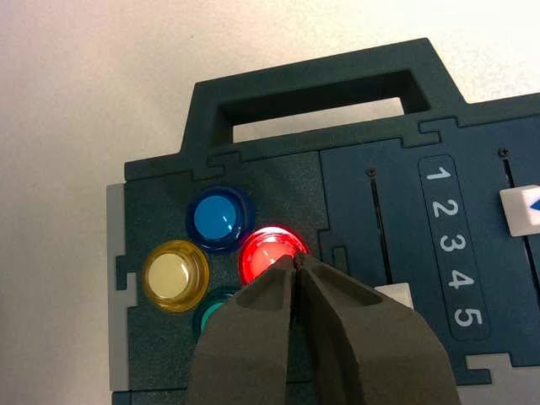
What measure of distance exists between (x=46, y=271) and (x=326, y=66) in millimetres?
256

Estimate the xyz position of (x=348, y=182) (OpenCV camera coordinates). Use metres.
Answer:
(0.035, -0.009, 0.161)

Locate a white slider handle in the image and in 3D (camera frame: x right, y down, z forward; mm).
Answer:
[527,208], at (96, 2, 132)

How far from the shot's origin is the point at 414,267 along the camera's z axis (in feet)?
0.489

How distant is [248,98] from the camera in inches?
7.00

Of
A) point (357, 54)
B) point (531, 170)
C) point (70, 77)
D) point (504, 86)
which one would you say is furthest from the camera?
point (70, 77)

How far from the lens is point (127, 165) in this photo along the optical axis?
0.182 m

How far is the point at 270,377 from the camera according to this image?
0.069m

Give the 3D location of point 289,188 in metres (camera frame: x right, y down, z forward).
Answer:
(0.009, -0.006, 0.165)

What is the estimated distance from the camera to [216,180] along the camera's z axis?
0.172 m

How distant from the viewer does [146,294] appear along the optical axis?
0.166 metres

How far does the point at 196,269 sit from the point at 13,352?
21.2 cm

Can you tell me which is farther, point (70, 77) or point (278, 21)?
point (70, 77)

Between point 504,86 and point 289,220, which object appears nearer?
point 289,220

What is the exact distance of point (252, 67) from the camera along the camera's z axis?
0.277 metres

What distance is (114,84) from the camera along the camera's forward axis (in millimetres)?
298

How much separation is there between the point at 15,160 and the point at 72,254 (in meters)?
0.102

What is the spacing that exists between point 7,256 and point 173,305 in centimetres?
20.8
